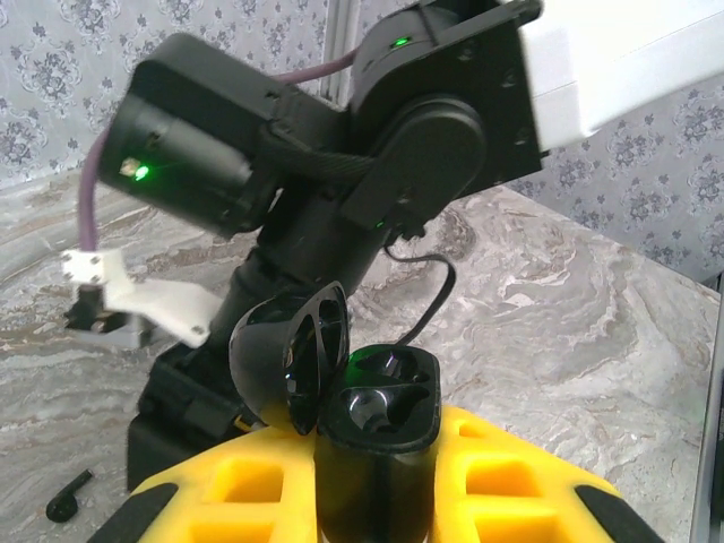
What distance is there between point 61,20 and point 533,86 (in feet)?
1.80

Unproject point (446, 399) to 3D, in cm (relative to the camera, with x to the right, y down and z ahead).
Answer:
(6.8, 11.1, 38.6)

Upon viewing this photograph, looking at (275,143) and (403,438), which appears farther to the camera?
(275,143)

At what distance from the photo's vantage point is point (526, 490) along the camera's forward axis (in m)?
0.07

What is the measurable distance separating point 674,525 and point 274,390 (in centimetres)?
40.9

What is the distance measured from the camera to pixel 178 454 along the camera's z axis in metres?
0.20

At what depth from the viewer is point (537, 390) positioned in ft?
1.35

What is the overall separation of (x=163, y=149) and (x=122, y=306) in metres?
0.09

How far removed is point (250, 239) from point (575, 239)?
17.15 inches

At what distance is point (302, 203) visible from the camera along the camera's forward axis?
0.642 feet

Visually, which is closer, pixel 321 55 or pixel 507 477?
pixel 507 477

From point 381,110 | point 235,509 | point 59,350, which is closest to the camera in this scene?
point 235,509

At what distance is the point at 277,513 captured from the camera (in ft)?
0.19

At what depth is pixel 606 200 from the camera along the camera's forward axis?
2.253 ft

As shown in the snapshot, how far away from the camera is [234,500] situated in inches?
2.69

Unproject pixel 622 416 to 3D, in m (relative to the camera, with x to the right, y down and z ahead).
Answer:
(0.235, 0.133, 0.405)

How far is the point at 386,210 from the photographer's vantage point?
17.0 cm
